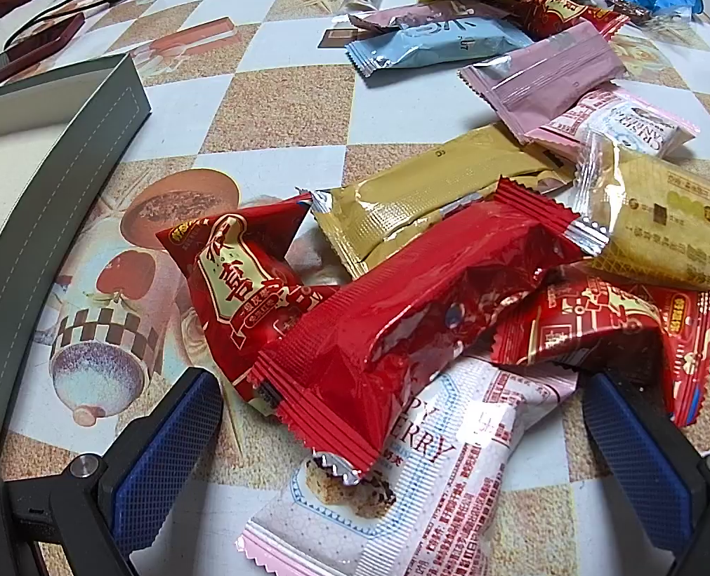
Say which is nearer to the lens: the point at (267, 442) or the point at (399, 522).
The point at (399, 522).

How much further away from here is the point at (697, 34) than the point at (529, 351) in millimetres?
114 millimeters.

Along the viewing direction, how far away is the point at (707, 212) in millimetres?
100 millimeters.

Depth of the point at (333, 402) from the viewer in millimetres?
80 millimeters.

Tell me the distance from the viewpoint to the point at (232, 304). In millimetres, please.
98 millimeters.

